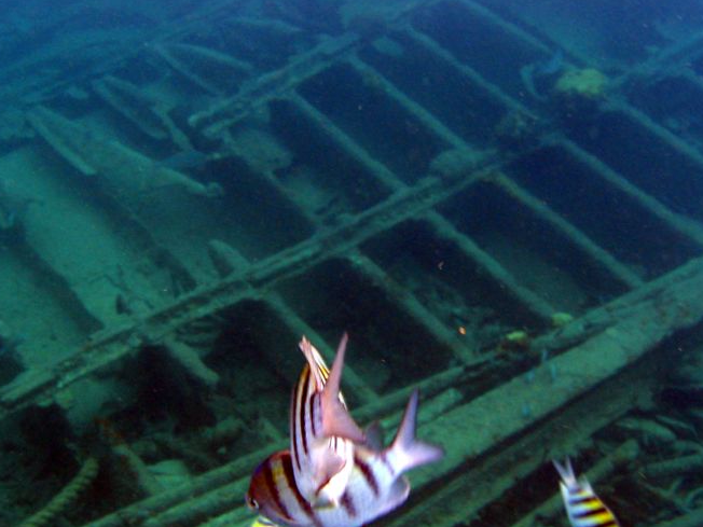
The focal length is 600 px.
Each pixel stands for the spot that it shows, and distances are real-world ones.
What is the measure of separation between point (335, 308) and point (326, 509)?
3.68m

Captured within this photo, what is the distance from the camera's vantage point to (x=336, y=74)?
7204 mm

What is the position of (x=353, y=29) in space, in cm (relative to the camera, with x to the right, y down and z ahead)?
(2, -289, 747)

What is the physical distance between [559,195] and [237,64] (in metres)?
4.27

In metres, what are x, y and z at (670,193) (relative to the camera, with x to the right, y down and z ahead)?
(3.33, -0.73, 6.34)

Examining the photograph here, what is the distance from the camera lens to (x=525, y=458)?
3.60m

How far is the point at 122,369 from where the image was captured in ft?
14.1

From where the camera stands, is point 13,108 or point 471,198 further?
point 13,108

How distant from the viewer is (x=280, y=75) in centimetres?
683

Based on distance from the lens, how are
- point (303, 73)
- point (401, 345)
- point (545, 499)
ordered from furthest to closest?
point (303, 73) > point (401, 345) > point (545, 499)

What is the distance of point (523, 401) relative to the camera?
3.70m

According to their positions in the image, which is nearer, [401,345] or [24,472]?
[24,472]

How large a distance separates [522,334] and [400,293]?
100cm

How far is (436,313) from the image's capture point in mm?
5300

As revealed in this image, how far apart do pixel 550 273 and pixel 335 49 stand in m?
3.65

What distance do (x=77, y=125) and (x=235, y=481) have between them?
5008 mm

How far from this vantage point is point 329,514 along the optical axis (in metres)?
1.53

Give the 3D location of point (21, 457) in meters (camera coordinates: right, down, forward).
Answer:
(-2.25, 1.32, 4.08)

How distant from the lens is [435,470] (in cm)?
329

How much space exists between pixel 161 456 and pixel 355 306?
6.26 feet

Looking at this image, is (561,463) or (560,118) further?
(560,118)

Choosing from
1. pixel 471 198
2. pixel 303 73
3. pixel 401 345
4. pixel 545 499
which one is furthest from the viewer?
pixel 303 73

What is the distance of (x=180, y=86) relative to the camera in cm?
811
